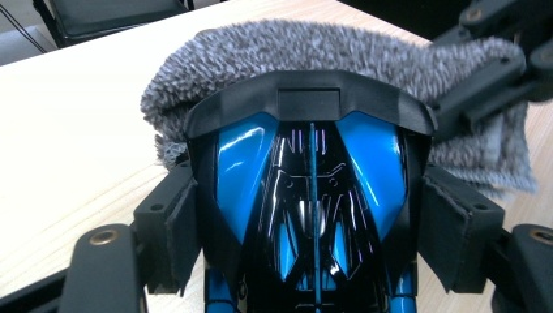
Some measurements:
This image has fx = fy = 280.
Q: Tell me which of the car seen at (313,196) and pixel (47,219) sits nearer to the lens.
A: the car seen at (313,196)
Q: I'd like the distance from the camera to the cloth seen at (287,52).
A: around 11.1 cm
Q: Tell me: pixel (287,241) or pixel (176,82), which is nearer the camera?
A: pixel (287,241)
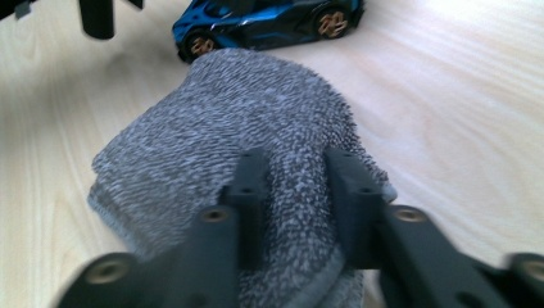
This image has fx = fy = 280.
Q: Tell me which of the cloth seen at (225,128) and the car seen at (262,22) sits nearer to the lens.
A: the cloth
Q: I'd like the distance from the camera to pixel (13,221).
A: around 16.9 cm
Q: Tell me: pixel (307,190) or pixel (468,67), which is nearer the camera?
A: pixel (307,190)
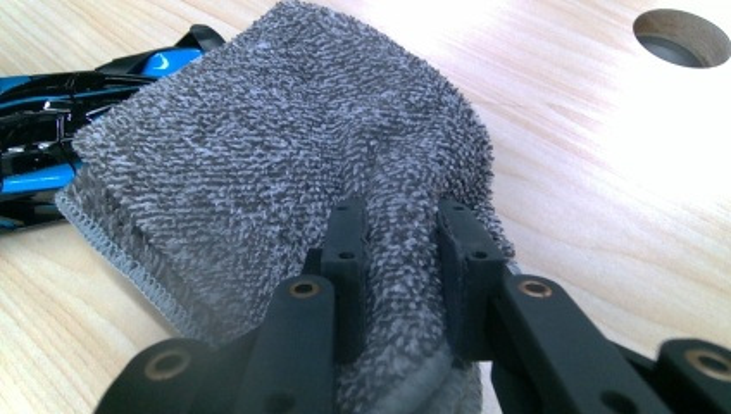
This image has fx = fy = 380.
Q: Tell me which of pixel (326,171) and pixel (385,247) sits nearer to the lens.
A: pixel (385,247)
Q: I'd like the distance from the camera to the folded grey towel seen at (274,163).
A: around 10.4 cm
Q: Tell me: pixel (416,80) or pixel (449,370), which is nearer the camera?
A: pixel (449,370)
